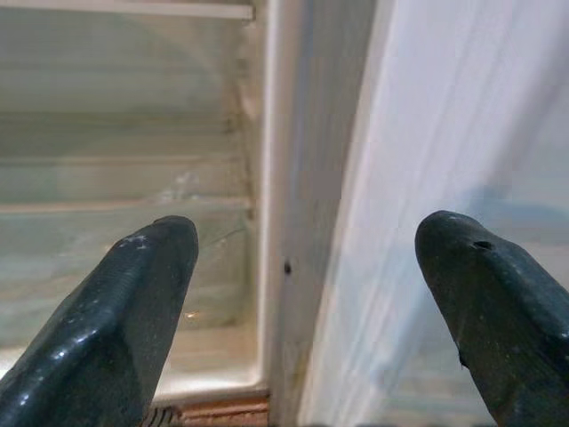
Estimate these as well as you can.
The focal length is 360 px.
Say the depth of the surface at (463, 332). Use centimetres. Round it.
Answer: 8
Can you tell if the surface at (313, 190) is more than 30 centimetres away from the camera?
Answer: nope
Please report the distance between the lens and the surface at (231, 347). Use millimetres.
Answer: 493
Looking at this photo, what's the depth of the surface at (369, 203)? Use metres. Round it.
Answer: 0.17
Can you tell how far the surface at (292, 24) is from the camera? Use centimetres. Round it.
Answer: 18
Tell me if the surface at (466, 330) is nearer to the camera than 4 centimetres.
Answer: nope
